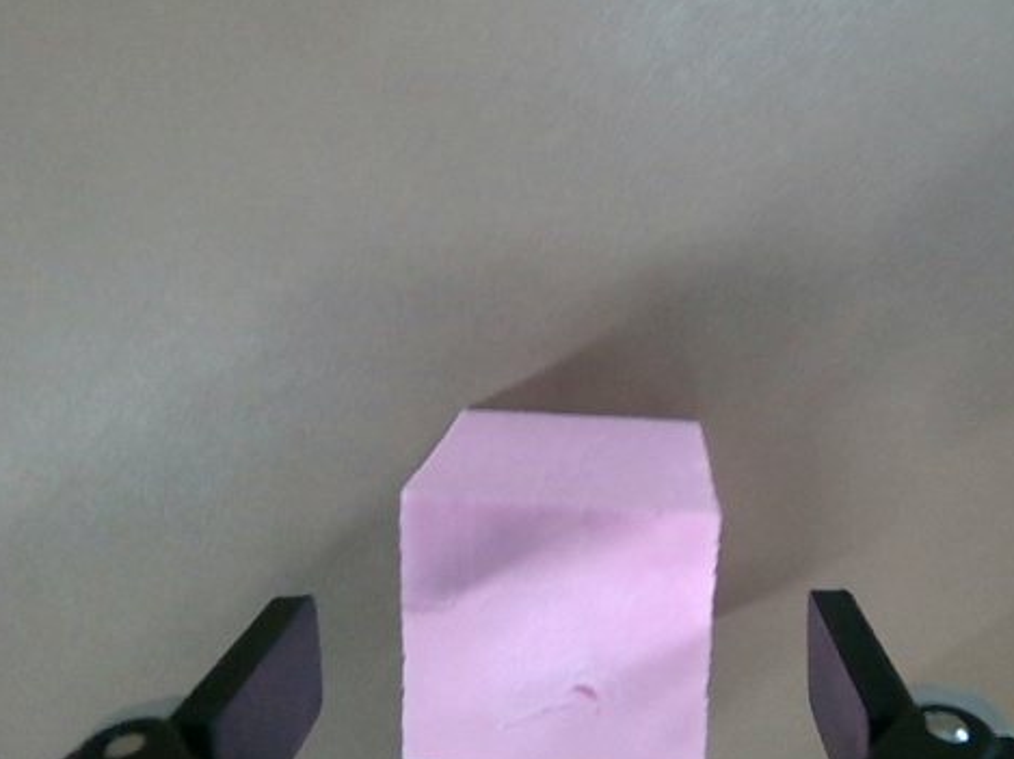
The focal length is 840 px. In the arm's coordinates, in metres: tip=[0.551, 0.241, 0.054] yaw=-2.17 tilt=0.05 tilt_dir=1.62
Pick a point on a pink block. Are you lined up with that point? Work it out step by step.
Pink block: at (558, 533)
Spot straight below the gripper: (564, 604)
Offset right in the image ≈ -0.001 m
Offset up in the image ≈ 0.015 m
Image right, in the arm's axes = (cos(yaw), sin(yaw)) = (cos(-2.17), sin(-2.17)) = (-0.564, -0.826)
Image up, in the arm's axes = (-sin(yaw), cos(yaw)) = (0.826, -0.564)
Move = offset right × image right + offset up × image up = -0.001 × (-0.564, -0.826) + 0.015 × (0.826, -0.564) = (0.013, -0.008) m
Goal = tip + move = (0.551, 0.241) + (0.013, -0.008) = (0.564, 0.233) m
Distance to move = √(0.013² + (-0.008)²) = 0.015 m
Lined up (within 0.02 m)? 0.015 < 0.02, so yes
